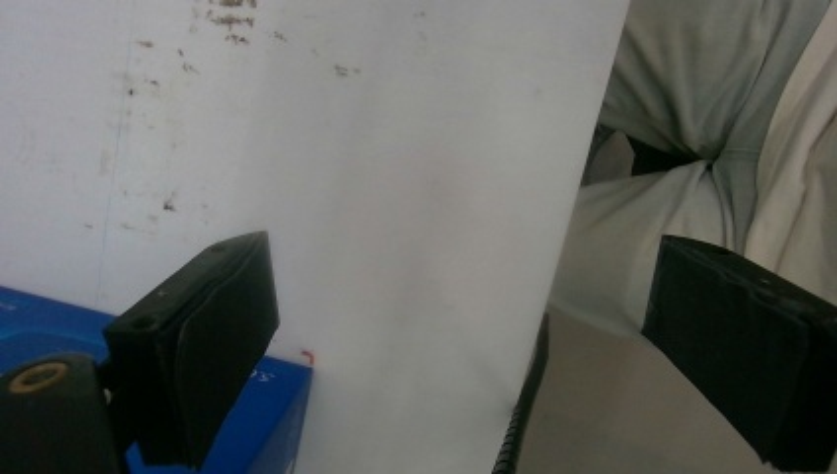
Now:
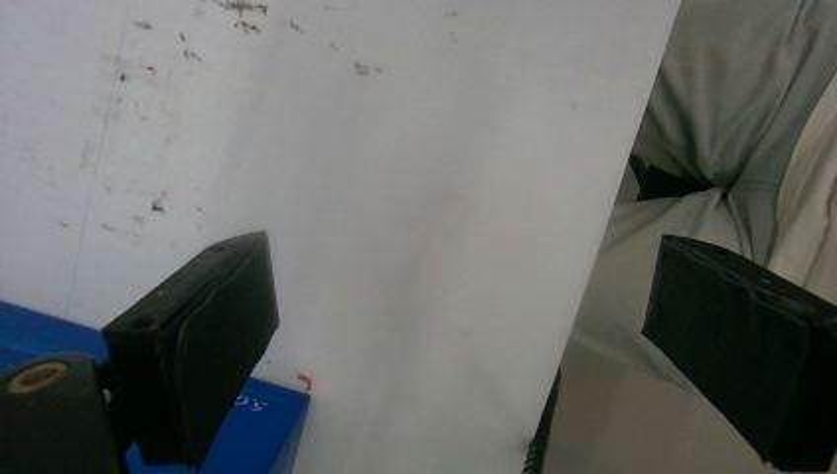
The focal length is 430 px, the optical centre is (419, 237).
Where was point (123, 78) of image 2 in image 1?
[131, 92]
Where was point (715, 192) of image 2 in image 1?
[699, 164]
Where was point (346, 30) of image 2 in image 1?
[325, 36]
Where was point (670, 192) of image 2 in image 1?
[659, 166]
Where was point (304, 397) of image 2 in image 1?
[307, 371]
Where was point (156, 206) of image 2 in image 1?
[167, 205]
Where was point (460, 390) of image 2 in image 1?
[448, 359]
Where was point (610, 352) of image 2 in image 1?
[603, 324]
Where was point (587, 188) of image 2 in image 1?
[555, 168]
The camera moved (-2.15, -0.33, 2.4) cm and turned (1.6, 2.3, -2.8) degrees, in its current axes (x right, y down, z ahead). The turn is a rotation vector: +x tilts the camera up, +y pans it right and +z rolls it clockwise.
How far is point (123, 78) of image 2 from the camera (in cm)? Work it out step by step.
Match in image 1: (131, 92)
Lens distortion: small
Corrected for the turn = (131, 92) rotated by (-1.6, -2.3, 2.8) degrees = (116, 87)
Disparity in y = 87 - 78 = 9 px, too small to triangulate
Estimated depth ≈ 24.5 cm
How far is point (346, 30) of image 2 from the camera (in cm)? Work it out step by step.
Match in image 1: (325, 36)
Lens distortion: small
Corrected for the turn = (325, 36) rotated by (-1.6, -2.3, 2.8) degrees = (318, 44)
Disparity in x = 318 - 346 = -28 px
Pixels from centre = 318 - 419 = -101 px
Depth = (focal length · move right - pixels from centre · move ahead) / disparity = (430 · (-2.15) - (-101) · 2.4) / (-28) = (-924.5 - (-242.4)) / (-28) = -682.1 / (-28) = 24.4 cm
